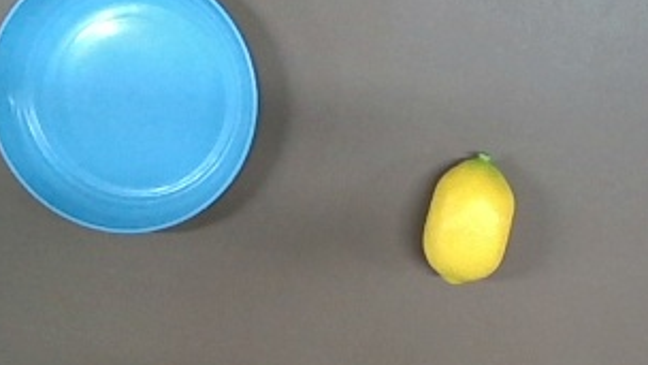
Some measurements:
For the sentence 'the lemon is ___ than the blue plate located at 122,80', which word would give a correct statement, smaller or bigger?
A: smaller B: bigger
A

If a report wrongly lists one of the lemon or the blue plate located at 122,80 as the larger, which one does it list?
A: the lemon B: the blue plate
A

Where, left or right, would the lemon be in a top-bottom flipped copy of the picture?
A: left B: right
B

